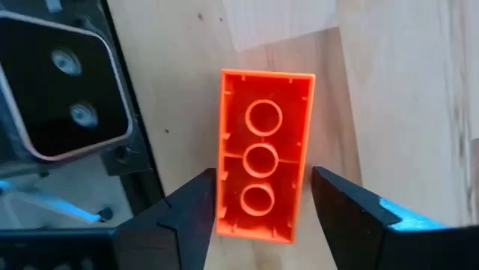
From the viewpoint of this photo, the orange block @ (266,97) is 9 cm away.
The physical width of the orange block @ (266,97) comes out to 3 cm.
